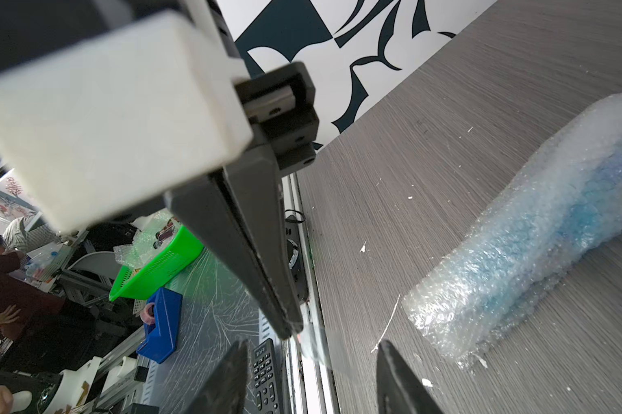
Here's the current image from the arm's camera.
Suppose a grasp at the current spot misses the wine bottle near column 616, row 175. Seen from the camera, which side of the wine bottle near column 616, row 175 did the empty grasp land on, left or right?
Left
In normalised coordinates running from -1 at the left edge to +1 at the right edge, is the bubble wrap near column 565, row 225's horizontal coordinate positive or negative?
Positive
